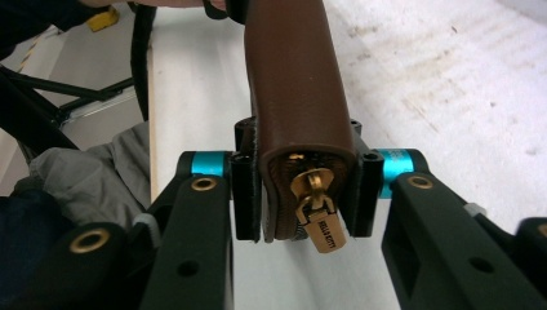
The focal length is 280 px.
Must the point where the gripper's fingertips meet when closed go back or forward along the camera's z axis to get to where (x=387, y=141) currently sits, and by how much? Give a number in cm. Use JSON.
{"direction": "forward", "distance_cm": 4.2}

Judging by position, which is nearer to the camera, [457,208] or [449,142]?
[457,208]

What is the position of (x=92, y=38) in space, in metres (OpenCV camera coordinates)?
(-1.413, -0.909, 2.173)

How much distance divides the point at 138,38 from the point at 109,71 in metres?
1.759

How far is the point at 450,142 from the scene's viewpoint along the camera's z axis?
14.4 cm

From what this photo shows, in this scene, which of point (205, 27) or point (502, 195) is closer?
point (502, 195)

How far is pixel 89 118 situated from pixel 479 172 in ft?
6.068

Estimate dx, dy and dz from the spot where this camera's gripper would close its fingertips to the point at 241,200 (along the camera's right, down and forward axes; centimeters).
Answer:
(-1.9, 0.8, -2.1)

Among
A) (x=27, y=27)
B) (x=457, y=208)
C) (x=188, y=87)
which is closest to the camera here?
(x=457, y=208)

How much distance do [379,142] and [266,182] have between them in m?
0.092

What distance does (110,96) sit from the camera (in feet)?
5.333

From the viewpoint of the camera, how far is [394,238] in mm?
78

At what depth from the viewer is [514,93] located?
149 mm

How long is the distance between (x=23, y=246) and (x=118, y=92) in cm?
161.9

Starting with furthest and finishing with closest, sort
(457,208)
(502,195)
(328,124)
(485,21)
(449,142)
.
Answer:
(485,21) → (449,142) → (502,195) → (328,124) → (457,208)

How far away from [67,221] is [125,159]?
86mm

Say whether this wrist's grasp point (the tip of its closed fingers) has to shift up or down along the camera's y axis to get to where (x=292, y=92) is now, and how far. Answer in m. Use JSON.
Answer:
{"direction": "up", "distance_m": 0.027}

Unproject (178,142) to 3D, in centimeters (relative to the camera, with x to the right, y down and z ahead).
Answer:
(-6.8, -0.9, 20.3)

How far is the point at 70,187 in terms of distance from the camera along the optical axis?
1.024 feet

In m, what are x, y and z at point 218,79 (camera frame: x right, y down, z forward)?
(-0.045, -0.062, 0.231)

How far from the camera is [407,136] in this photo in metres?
0.153

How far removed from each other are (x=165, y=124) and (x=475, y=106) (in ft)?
0.673

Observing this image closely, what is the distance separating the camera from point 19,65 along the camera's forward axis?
194.0cm

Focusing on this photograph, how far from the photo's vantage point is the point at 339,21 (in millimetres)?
229

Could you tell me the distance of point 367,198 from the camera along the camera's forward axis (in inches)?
3.46

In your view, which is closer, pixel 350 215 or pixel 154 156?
pixel 350 215

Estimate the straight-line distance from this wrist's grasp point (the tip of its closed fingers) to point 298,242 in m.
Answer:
0.045
